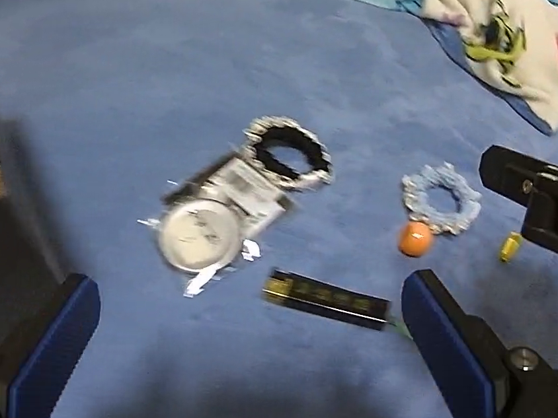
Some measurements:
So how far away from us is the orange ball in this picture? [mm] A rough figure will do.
261
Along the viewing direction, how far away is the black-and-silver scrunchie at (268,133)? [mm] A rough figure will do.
324
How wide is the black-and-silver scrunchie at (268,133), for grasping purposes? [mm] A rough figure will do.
75
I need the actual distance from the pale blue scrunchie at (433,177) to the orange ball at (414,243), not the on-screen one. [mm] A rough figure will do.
71
